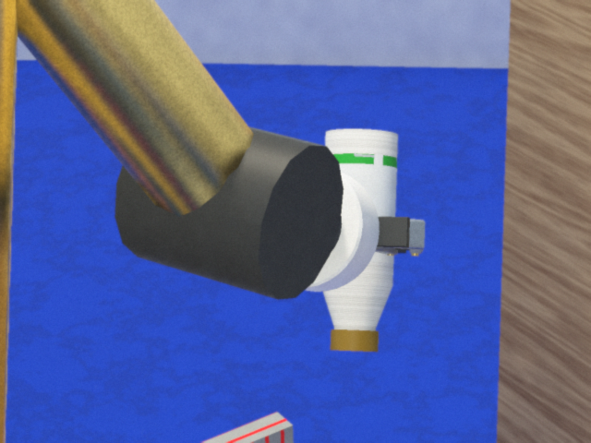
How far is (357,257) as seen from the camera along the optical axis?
0.966 meters

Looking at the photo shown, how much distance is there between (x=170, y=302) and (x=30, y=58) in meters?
1.216

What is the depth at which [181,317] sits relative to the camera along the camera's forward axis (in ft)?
10.577

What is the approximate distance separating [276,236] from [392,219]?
21.0cm

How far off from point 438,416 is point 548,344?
29.79 inches

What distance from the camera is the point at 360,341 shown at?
108.9cm

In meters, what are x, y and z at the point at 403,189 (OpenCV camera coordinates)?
(0.222, -0.066, 3.634)

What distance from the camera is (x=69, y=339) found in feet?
10.397

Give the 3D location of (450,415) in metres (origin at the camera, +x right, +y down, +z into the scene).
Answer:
(0.257, 0.323, 2.927)

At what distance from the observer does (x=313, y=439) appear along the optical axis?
2879 millimetres

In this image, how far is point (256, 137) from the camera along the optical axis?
32.01 inches

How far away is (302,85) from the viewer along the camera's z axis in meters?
4.102

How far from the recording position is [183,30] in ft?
13.769

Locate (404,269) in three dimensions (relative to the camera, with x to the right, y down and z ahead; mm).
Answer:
(208, 90, 3352)

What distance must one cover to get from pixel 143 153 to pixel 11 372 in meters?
2.358

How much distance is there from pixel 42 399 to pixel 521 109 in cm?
122.4

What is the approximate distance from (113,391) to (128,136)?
2.281 metres

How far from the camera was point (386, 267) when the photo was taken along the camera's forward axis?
1093 mm
